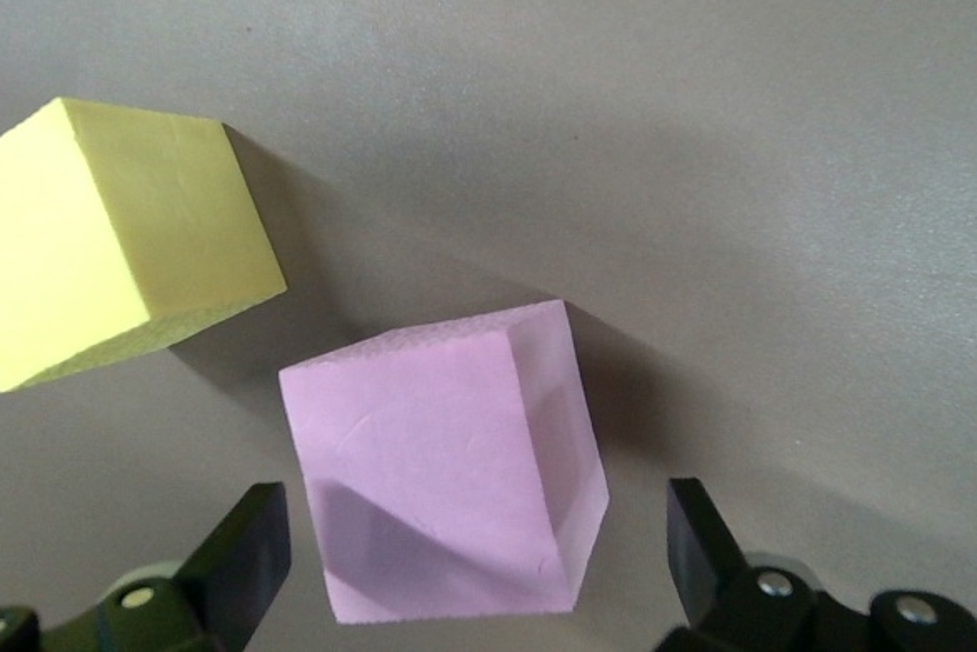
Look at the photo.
From the camera's view, if a tape measure were pulled out from the gripper to reach the yellow block at (127,242), which way would it extend, left or right? Answer: left
Camera's-eye view: which sideways move, left or right, would carry the gripper clear of the yellow block at (127,242)? Answer: right
